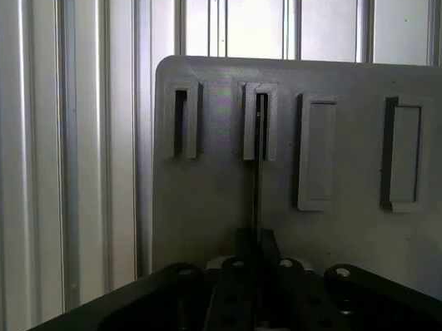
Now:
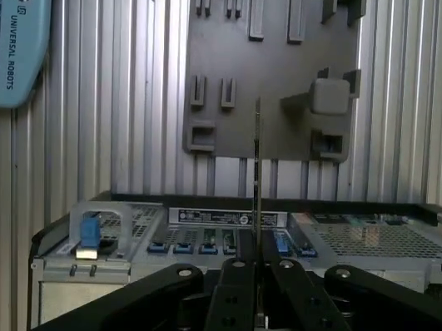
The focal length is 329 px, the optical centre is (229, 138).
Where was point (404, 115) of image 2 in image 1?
out of view
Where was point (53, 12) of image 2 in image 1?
out of view
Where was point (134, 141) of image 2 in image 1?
out of view
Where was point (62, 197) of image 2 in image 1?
out of view
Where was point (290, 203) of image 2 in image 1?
out of view
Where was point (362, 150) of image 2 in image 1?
out of view
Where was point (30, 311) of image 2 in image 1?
out of view
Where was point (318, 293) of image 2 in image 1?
on the gripper
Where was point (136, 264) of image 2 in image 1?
out of view
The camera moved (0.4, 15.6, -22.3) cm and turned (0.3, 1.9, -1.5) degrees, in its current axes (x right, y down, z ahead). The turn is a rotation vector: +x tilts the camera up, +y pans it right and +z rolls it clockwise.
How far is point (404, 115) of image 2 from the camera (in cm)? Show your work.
In image 1: out of view, so can't triangulate
Depth by eye ~ 41.9 cm
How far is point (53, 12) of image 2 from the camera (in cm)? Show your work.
In image 1: out of view, so can't triangulate
Depth by eye ~ 38.8 cm
